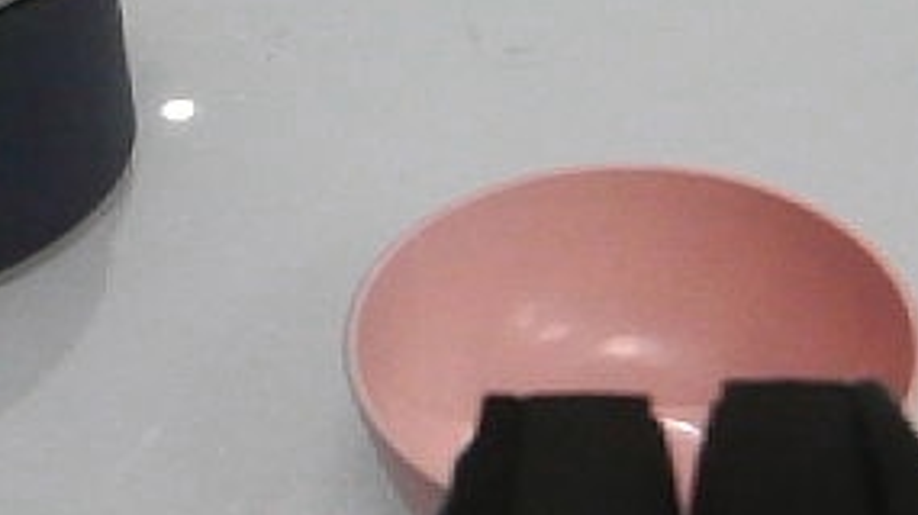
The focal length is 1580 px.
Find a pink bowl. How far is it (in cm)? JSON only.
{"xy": [652, 281], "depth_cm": 42.5}
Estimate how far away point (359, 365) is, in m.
0.358
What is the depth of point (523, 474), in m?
0.099
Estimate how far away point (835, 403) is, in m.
0.108
